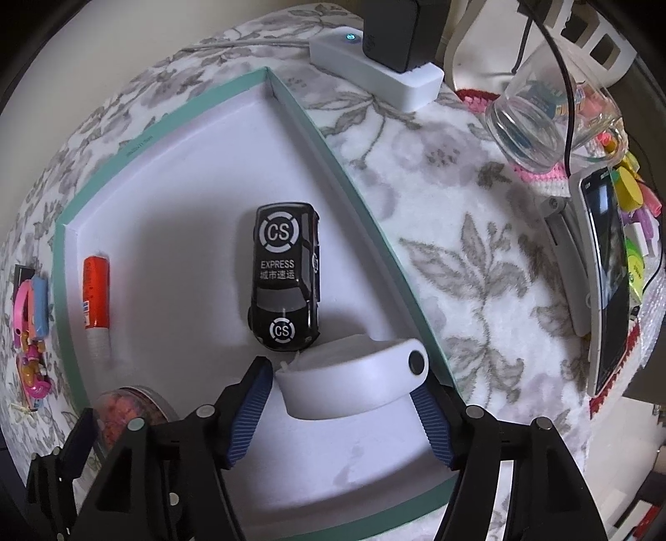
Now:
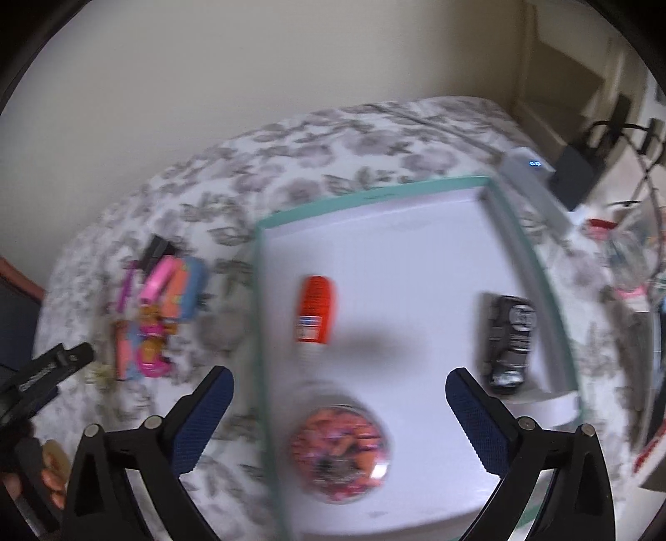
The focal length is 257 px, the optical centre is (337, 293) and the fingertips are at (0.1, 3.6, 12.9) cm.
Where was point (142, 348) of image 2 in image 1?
[25, 375]
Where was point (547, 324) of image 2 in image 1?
[362, 230]
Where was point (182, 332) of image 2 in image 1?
[46, 347]
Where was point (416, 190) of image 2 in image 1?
[177, 119]
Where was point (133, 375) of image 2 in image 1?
[35, 401]
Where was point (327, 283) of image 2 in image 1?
[95, 262]
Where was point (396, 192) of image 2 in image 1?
[154, 132]
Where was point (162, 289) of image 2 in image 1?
[25, 313]
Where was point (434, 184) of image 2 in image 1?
[195, 104]
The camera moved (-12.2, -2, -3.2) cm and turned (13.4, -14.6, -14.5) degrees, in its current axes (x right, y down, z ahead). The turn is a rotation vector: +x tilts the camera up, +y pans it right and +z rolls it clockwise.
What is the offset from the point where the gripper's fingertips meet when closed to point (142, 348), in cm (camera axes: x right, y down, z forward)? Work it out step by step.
Same point in image 1: (25, 375)
Lens distortion: too large to triangulate
Depth by eye ≈ 19.2 cm
Right of the camera ≈ -19.0 cm
Down from the camera ≈ 5.4 cm
From the fingertips = (right, down, depth) - fingertips = (-19.0, 5.4, 19.2) - (0.1, 3.6, 12.9) = (-19.1, 1.8, 6.3) cm
Would the fingertips close on that exact spot? no
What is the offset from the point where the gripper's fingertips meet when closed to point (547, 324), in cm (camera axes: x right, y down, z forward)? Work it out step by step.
Same point in image 1: (362, 230)
Lens distortion: too large to triangulate
Depth by eye ≈ 15.5 cm
Right of the camera ≈ 17.0 cm
Down from the camera ≈ 2.5 cm
From the fingertips = (right, down, depth) - fingertips = (17.0, 2.5, 15.5) - (0.1, 3.6, 12.9) = (16.9, -1.1, 2.6) cm
Would the fingertips close on that exact spot? no
